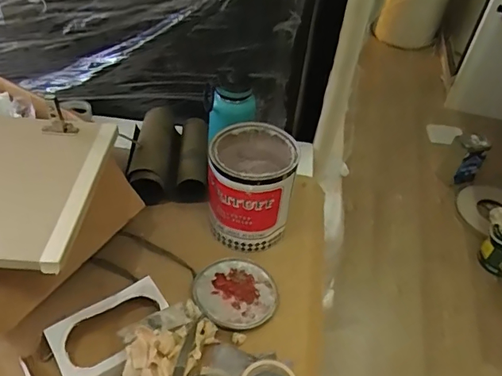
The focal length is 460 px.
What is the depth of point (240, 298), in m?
0.839
